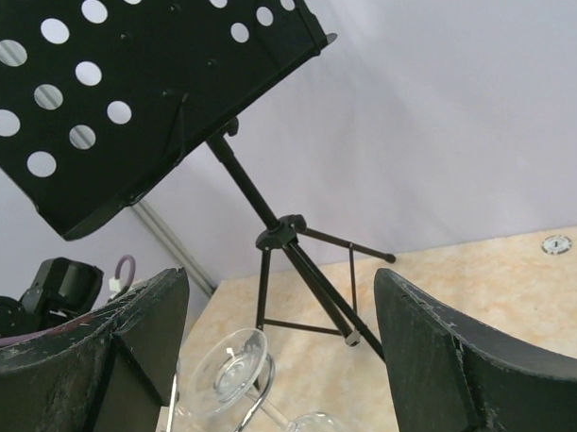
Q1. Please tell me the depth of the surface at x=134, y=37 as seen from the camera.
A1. 40.4 centimeters

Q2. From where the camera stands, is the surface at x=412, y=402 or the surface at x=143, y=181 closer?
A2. The surface at x=412, y=402

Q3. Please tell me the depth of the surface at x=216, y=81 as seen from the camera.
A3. 45.0 centimeters

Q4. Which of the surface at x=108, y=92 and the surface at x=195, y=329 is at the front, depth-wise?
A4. The surface at x=108, y=92

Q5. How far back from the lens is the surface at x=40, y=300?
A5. 46.1 centimeters

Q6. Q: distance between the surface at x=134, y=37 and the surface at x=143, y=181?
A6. 14.6 centimeters

